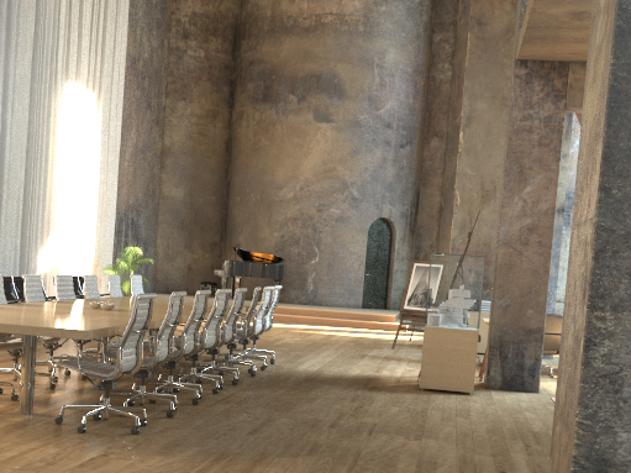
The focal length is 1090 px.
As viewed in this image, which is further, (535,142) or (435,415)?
(535,142)

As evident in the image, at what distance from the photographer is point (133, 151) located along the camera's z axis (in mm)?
25245

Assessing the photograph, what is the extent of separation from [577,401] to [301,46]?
22452 mm

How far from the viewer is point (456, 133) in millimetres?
27891

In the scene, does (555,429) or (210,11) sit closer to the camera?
(555,429)

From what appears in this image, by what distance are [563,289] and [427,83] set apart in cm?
640

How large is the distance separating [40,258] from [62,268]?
45.9 inches

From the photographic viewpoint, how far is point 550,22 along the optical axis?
440 inches

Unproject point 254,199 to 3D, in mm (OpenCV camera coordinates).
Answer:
(-1538, -919, 27551)

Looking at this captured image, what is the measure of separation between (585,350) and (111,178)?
18788 mm

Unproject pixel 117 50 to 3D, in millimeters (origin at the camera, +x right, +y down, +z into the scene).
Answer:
(-4175, -3913, 23067)

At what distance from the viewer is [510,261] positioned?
42.7 ft

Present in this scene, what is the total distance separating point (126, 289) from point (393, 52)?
9508mm

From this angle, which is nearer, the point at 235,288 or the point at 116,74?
the point at 116,74

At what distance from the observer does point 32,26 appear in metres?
18.5

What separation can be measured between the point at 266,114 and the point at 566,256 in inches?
317

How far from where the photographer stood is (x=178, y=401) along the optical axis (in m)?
9.64

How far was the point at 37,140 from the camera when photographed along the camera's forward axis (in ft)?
62.2

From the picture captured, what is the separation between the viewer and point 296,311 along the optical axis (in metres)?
24.7

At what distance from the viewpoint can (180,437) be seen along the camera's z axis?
7714 millimetres

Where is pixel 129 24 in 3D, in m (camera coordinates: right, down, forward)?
(-4.15, -4.69, 24.35)

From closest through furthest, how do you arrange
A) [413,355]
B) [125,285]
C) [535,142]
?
[535,142], [413,355], [125,285]

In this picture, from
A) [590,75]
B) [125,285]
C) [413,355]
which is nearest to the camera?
[590,75]
